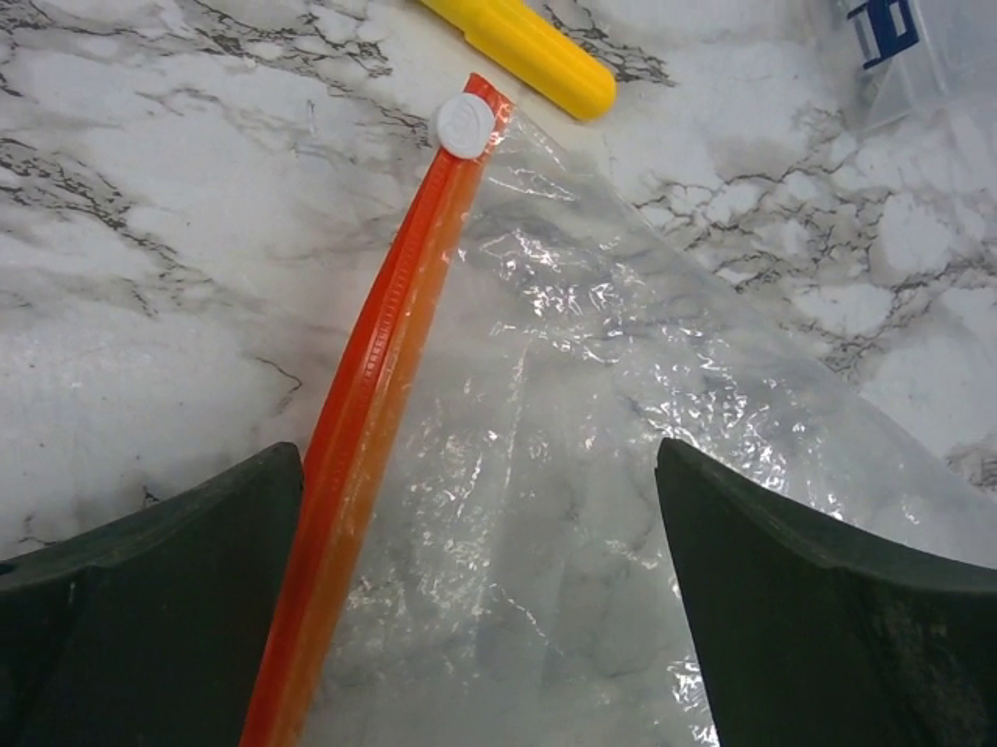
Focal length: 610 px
Distance from the claw tips to the orange-red zipper at (365, 403) is estimated at 31 millimetres.
